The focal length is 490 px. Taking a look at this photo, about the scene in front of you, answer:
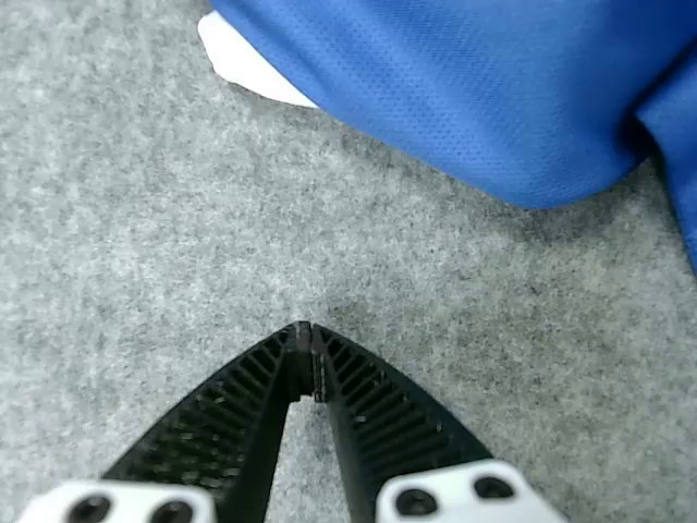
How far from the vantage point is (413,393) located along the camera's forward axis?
9.8 centimetres

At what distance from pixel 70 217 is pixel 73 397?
5.1 cm

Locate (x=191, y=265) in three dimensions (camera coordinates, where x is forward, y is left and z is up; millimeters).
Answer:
(139, 41, -3)

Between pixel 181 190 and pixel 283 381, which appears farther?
pixel 181 190

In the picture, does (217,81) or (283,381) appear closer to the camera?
(283,381)

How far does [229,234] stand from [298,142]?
0.032 meters

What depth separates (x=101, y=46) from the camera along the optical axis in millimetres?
147

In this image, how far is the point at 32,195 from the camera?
0.146 m

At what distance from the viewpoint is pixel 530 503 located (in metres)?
0.071

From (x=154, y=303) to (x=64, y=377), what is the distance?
0.110 ft

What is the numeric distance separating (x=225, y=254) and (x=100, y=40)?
7.5 centimetres

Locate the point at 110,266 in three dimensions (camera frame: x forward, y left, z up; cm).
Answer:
(14.2, 6.4, -0.3)

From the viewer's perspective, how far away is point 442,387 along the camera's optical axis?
13.0 cm

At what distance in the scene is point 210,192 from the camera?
0.460 feet

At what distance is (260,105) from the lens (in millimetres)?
140

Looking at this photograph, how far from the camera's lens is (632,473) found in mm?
123

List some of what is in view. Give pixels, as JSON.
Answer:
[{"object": "blue shirt", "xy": [490, 88]}, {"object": "white shirt", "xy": [245, 60]}]

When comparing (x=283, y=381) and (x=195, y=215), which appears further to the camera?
(x=195, y=215)
